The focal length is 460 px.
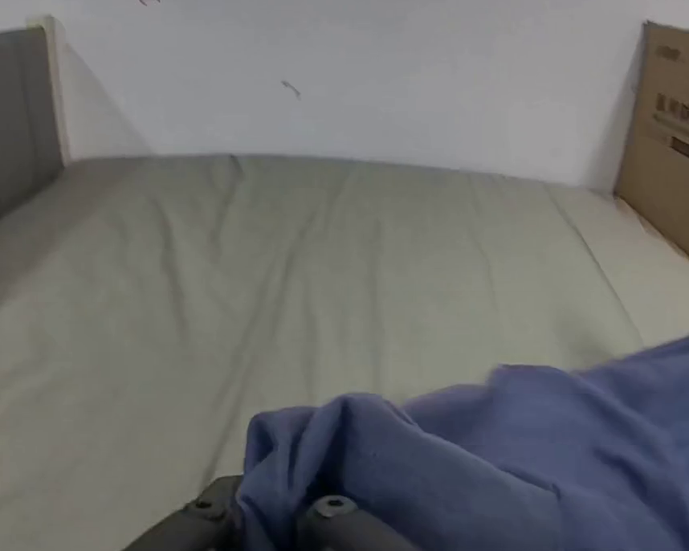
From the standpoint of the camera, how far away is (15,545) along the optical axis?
0.758 feet

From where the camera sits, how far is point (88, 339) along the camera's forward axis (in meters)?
0.437

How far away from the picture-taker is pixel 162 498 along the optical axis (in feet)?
0.975

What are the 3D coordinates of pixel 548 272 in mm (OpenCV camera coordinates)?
(322, -6, 680)

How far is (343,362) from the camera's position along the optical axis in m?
0.457

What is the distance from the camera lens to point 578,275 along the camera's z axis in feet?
2.258

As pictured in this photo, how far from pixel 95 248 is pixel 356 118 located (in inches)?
26.99

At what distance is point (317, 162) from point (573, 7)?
769 mm

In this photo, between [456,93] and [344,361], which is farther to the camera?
[456,93]

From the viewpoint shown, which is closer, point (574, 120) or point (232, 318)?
point (232, 318)

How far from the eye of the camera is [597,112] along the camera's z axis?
1079 millimetres

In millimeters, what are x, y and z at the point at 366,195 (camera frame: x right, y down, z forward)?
(44, -153, 873)

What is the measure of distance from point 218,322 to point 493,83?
0.907 m

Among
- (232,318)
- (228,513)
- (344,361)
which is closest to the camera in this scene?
(228,513)

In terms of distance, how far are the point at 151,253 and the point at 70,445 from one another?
342mm

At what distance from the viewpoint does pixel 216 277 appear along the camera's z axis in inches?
22.36

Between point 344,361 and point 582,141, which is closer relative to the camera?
point 344,361

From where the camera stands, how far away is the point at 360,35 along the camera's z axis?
956 millimetres

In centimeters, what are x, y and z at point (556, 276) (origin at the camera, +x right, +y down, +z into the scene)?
(33.2, 0.0, 67.3)

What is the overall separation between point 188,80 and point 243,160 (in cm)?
23.7

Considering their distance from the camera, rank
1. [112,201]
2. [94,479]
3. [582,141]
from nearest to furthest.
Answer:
[94,479] < [112,201] < [582,141]

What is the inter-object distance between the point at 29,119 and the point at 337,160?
0.711 meters

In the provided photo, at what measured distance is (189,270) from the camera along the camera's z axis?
0.578 m
